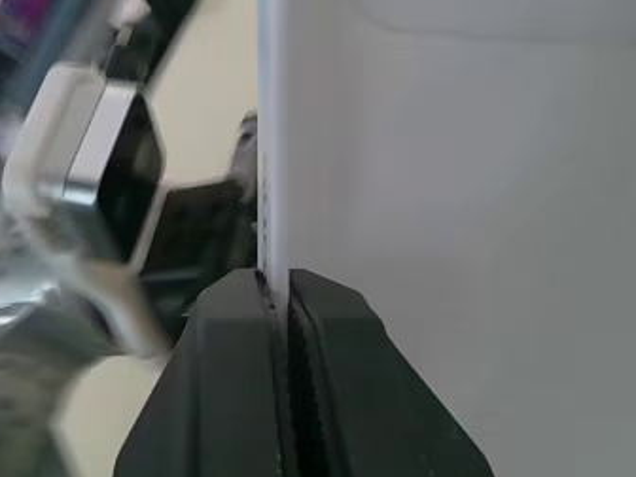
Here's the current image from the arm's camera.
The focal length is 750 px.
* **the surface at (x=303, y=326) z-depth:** 78 millimeters
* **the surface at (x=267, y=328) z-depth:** 77 millimeters
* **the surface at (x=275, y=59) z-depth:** 92 millimeters
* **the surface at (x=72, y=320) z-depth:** 249 millimeters
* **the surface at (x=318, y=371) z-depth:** 72 millimeters
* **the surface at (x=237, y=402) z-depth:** 67 millimeters
